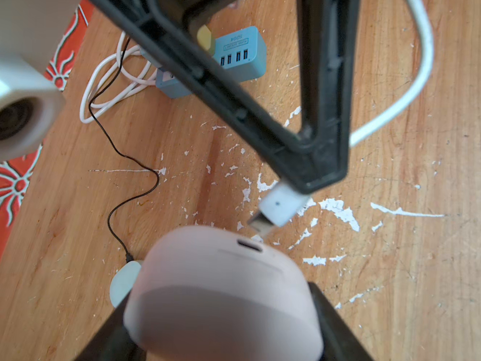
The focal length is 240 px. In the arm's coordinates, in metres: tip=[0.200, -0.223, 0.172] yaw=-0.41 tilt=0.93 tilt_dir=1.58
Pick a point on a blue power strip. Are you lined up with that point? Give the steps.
Blue power strip: pixel (241, 48)
Going straight down, the gripper lands at: (224, 295)
Error right in the picture ≈ -0.042 m (measured in the arm's xy plane; from this camera angle, the point appears right of the landing spot)
Error up in the picture ≈ 0.230 m
Picture right, in the arm's axes = (cos(yaw), sin(yaw)) = (cos(-0.41), sin(-0.41)) = (0.917, -0.399)
Picture up, in the arm's axes = (-sin(yaw), cos(yaw)) = (0.399, 0.917)
Move = error right × picture right + error up × picture up = -0.042 × (0.917, -0.399) + 0.230 × (0.399, 0.917) = (0.053, 0.228) m
New position = tip + move = (0.200, -0.223) + (0.053, 0.228) = (0.253, 0.005) m
Length of the move = √(0.053² + 0.228²) = 0.234 m
Lined up (within 0.02 m)? 0.234 ≥ 0.02, so no
